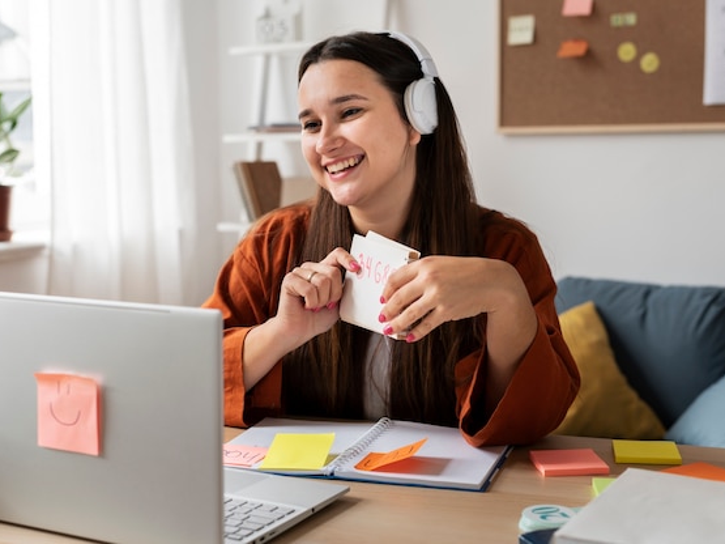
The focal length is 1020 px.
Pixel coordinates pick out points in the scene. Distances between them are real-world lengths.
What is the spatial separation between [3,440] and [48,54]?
5.92ft

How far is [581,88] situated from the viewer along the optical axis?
3.01 m

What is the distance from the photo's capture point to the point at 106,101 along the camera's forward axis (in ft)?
9.34

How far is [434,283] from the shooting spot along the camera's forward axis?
1284 millimetres

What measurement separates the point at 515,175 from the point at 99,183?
1237 mm

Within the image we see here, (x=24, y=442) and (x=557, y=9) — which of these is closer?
(x=24, y=442)

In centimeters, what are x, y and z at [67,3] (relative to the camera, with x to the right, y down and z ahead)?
(-78, -71, 271)

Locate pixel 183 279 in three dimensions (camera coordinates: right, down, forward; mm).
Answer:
(-555, 22, 3170)

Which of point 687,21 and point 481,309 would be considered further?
point 687,21

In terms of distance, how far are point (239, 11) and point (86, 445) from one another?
8.78 feet

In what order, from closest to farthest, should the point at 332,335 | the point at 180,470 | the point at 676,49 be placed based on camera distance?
the point at 180,470
the point at 332,335
the point at 676,49

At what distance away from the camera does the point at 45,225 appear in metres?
3.01

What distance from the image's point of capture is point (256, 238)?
5.87ft

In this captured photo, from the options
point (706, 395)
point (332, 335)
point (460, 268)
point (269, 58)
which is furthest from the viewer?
point (269, 58)

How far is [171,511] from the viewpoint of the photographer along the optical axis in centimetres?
99

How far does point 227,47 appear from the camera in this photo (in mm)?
3508

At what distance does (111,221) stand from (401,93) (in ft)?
4.82

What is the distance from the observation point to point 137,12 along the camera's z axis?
2932 millimetres

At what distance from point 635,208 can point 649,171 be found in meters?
0.11

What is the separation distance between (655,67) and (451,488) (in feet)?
6.61

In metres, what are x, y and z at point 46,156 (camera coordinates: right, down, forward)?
(-0.90, -0.33, 2.91)

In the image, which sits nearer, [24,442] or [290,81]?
[24,442]

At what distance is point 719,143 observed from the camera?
288 centimetres
